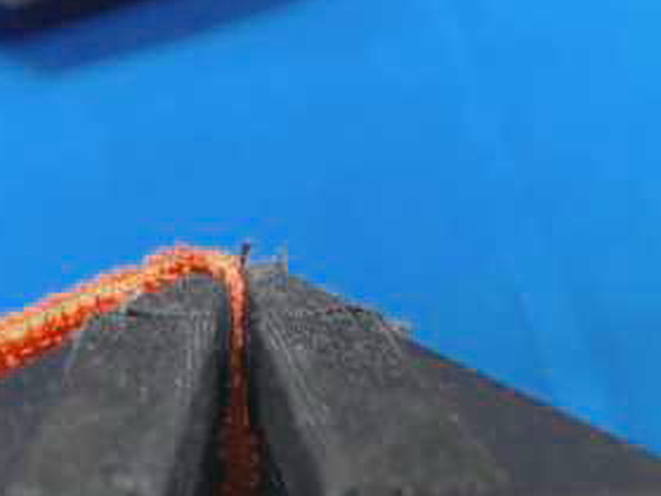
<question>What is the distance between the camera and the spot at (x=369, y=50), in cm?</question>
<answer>35.5 cm</answer>
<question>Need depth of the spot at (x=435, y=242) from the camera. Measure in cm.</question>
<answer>32.4 cm</answer>
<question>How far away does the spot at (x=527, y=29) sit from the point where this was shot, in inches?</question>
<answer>13.7 in</answer>
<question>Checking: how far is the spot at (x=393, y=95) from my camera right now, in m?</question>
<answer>0.347 m</answer>
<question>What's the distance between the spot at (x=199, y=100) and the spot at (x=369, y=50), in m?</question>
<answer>0.042 m</answer>
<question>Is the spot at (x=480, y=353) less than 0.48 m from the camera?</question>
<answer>yes</answer>
